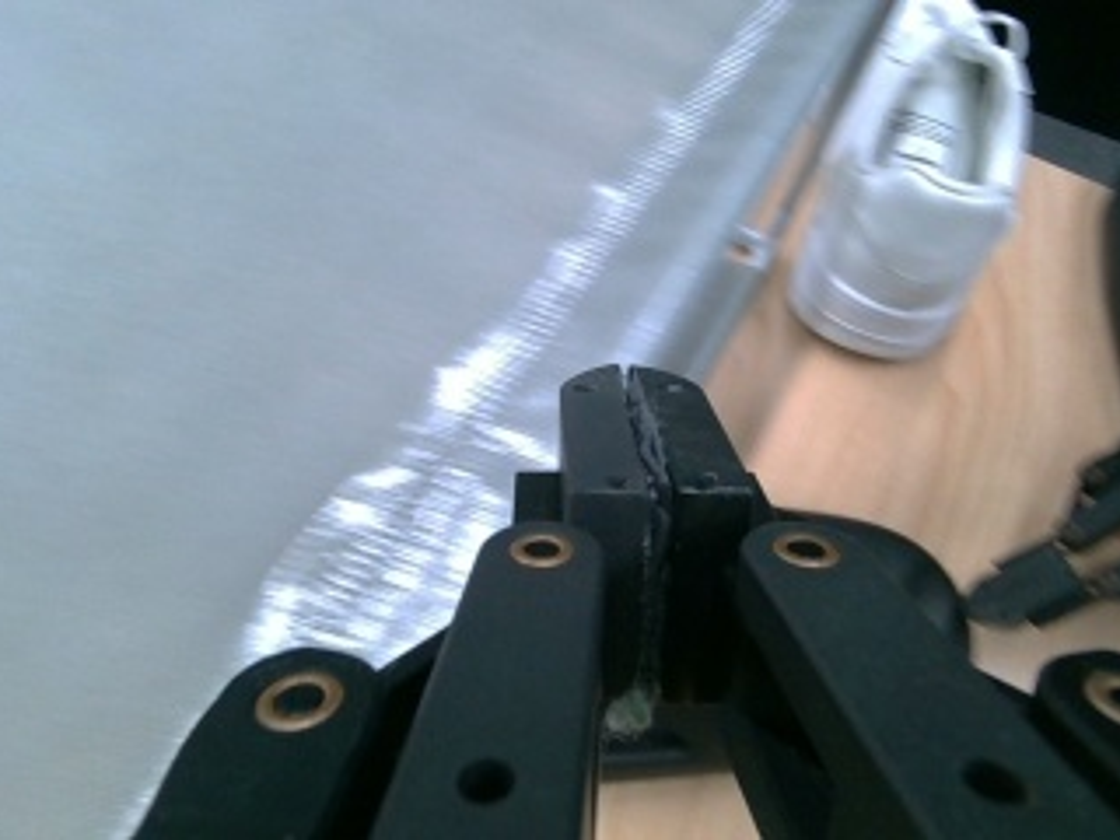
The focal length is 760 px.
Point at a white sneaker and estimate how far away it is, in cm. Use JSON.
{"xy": [880, 218], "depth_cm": 32.7}
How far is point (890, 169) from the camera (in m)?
0.322
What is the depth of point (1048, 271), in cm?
43.0
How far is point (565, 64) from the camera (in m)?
0.190
